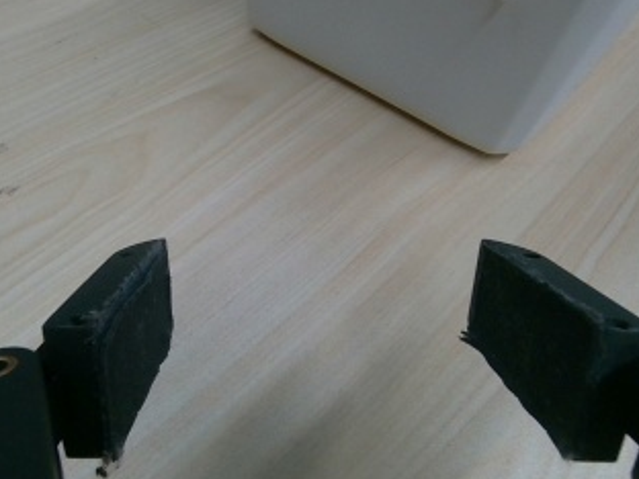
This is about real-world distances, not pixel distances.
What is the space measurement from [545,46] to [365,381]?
126 millimetres

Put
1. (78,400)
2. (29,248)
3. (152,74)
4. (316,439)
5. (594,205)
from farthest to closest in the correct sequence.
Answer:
1. (152,74)
2. (594,205)
3. (29,248)
4. (316,439)
5. (78,400)

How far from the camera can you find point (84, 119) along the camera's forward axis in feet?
0.65

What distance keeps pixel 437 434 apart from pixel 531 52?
131 mm

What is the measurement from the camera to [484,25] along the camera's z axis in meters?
0.16

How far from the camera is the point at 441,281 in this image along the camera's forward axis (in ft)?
0.56

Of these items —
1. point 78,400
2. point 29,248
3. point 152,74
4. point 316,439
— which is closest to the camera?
point 78,400

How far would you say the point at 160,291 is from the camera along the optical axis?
0.293 ft

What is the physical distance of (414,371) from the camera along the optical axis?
150 mm

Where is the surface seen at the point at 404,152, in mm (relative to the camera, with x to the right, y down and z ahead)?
(38, -39, 203)

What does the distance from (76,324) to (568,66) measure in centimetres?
16.7

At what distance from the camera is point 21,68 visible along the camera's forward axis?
0.21 meters

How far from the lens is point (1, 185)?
0.574 ft

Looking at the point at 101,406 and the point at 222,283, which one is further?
the point at 222,283

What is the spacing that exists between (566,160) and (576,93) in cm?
5.1

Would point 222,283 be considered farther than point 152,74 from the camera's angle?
No

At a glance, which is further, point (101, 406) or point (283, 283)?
point (283, 283)

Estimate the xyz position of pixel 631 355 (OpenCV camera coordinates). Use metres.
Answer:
(0.047, 0.017, 0.071)

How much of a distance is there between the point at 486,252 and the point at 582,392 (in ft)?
0.10

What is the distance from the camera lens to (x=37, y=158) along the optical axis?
0.18 m

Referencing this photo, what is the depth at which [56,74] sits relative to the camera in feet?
0.70

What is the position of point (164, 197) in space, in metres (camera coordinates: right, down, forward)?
(-0.064, -0.017, 0.178)

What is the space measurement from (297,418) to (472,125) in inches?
5.42
